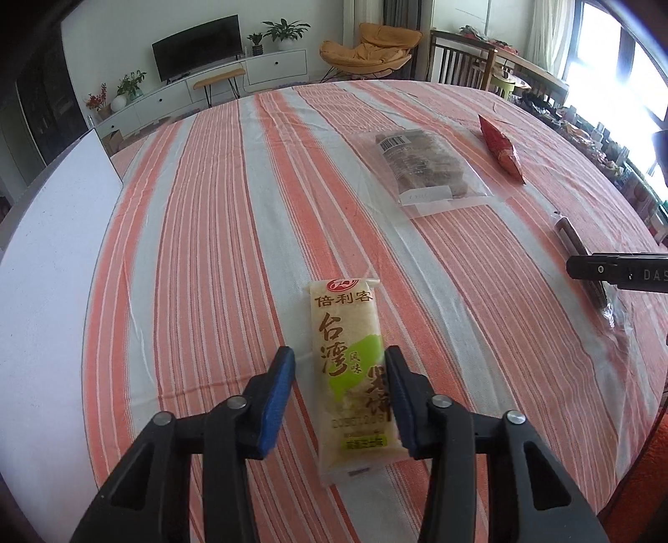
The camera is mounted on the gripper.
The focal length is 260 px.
point (370, 318) depth value: 120 millimetres
point (214, 379) depth value: 120 millimetres
point (485, 197) depth value: 198 millimetres
